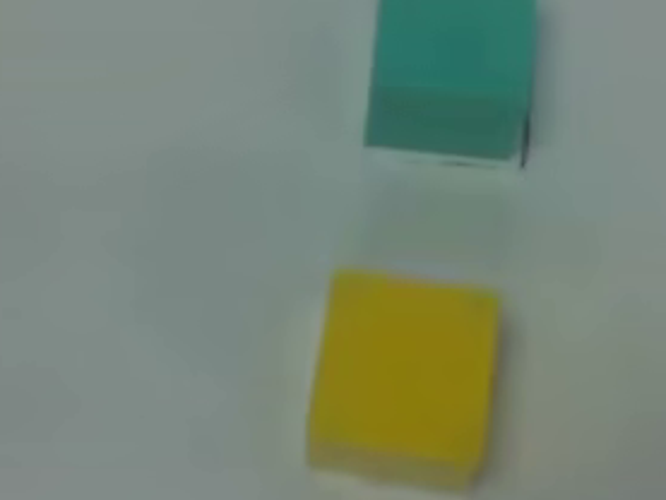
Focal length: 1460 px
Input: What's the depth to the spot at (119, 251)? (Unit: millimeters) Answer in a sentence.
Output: The camera is separated from the spot at (119, 251) by 385 mm.
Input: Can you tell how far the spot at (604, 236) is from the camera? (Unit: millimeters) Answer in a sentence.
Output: The distance between the lens and the spot at (604, 236) is 393 mm.
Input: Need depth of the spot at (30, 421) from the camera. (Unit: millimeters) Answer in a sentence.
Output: Relative to the camera, the spot at (30, 421) sits at a depth of 369 mm.
